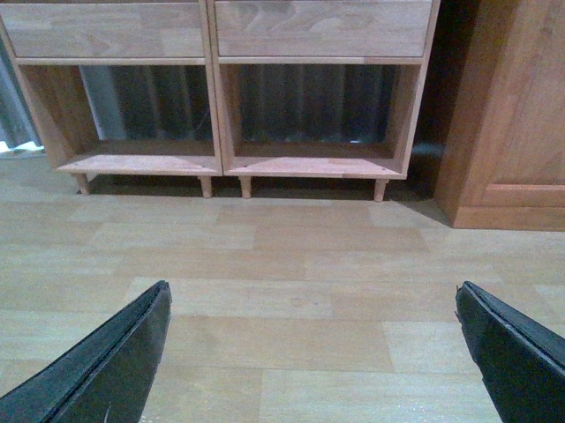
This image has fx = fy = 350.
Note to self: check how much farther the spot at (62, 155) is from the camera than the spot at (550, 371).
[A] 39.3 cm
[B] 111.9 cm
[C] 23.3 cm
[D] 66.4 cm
[B]
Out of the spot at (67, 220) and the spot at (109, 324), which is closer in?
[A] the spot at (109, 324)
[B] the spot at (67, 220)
[A]
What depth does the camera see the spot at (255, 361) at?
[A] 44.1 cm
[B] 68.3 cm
[B]
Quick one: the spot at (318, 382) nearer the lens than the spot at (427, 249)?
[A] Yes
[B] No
[A]
